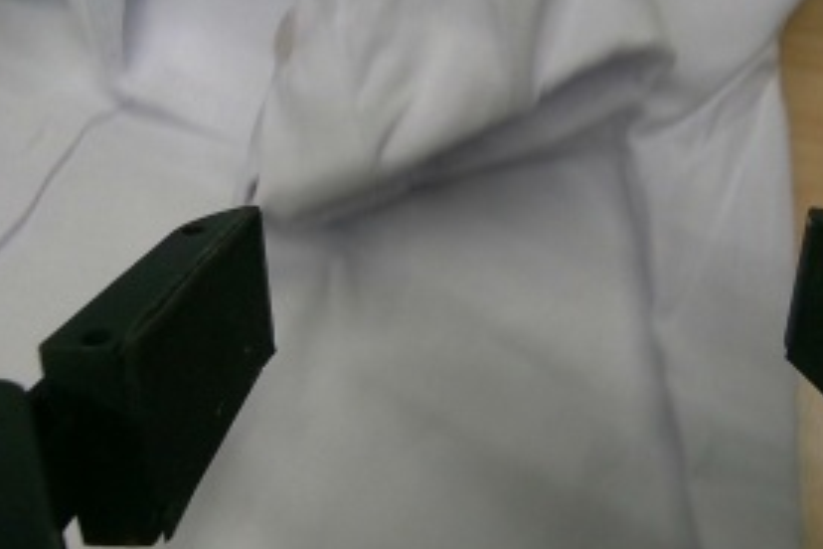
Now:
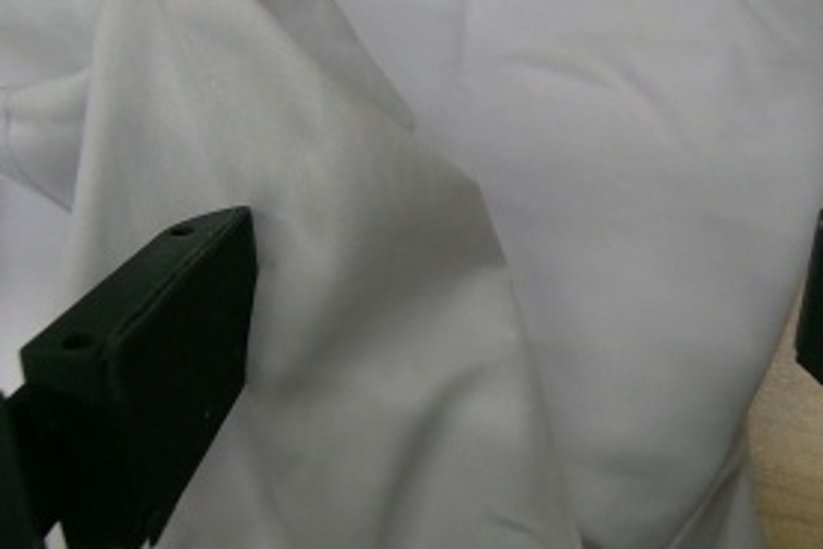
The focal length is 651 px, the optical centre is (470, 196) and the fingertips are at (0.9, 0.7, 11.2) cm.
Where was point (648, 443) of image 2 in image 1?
[706, 18]
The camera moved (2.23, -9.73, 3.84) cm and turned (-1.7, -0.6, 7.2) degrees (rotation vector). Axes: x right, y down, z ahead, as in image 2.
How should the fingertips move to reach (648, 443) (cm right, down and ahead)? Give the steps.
Match in image 1: (706, 18)
Lens distortion: small
Without the rotation = (706, 18) rotated by (1.7, 0.6, -7.2) degrees = (690, -33)
Shift in y = -33 − 443 = -476 px
Pixels from centre = -33 − 196 = -229 px
Depth = (focal length × move down − pixels from centre × move ahead) ÷ shift = (651 × (-9.73) − (-229) × 3.84) ÷ (-476) = (-6334.23 − (-879.36)) ÷ (-476) = -5454.87 ÷ (-476) = 11.5 cm
Right of the camera = (x − centre x) × depth ÷ focal length = (648 − 470) × 11.5 ÷ 651 = 3.1 cm
Down from the camera = (y − centre y) × depth ÷ focal length = (443 − 196) × 11.5 ÷ 651 = 4.4 cm
From the fingertips = (right, down, depth) − fingertips = (3.1, 4.4, 11.5) − (0.9, 0.7, 11.2) = (2.2, 3.7, 0.3) cm
Between the fingers? no
